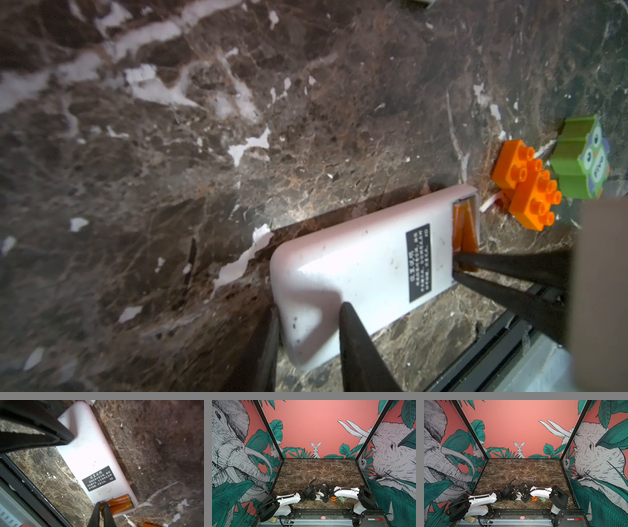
How far does the hand have to reach forward to get level with the white remote seen at (x=367, y=258)?
1.4 cm.
Is the arm lined up on the white remote seen at (x=367, y=258), give or take 1.7 cm? Return a boolean.
False
